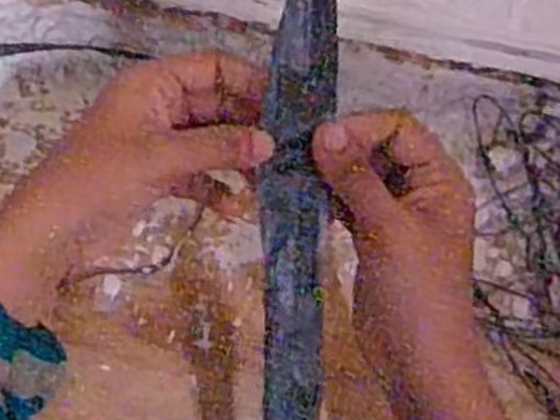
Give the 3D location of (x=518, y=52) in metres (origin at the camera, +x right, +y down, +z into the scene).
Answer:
(0.136, -0.091, 0.507)

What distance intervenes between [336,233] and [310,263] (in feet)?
0.057

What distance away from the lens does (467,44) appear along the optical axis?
499 mm

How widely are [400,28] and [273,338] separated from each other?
208 millimetres

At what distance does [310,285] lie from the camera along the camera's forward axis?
0.382 m

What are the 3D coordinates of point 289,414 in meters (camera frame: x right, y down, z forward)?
(0.003, 0.089, 0.384)

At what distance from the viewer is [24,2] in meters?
0.508

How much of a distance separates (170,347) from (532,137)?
0.819 feet

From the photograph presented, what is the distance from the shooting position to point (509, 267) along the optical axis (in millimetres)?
493

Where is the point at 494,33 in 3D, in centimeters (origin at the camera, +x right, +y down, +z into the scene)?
(12.3, -10.3, 50.6)

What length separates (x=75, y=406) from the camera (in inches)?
16.45

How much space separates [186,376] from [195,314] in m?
0.033

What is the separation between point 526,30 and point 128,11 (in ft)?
0.776

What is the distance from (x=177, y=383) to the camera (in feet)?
1.432

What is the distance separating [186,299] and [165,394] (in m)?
0.050

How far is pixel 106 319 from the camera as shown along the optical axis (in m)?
0.440

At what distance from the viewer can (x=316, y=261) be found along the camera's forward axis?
1.251 feet

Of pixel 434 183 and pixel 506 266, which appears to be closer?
pixel 434 183

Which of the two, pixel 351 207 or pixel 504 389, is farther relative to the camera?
pixel 504 389

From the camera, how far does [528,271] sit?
49.2cm
